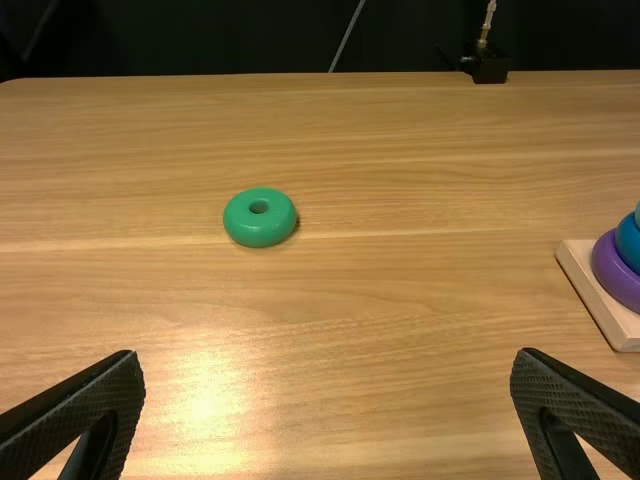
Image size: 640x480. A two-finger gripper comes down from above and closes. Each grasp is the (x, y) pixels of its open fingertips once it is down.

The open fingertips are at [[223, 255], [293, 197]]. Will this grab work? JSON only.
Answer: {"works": true}

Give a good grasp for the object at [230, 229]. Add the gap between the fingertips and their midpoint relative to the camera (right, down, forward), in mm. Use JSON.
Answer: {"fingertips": [[211, 228], [309, 216]], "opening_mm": 79, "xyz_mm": [-50, -12, 317]}

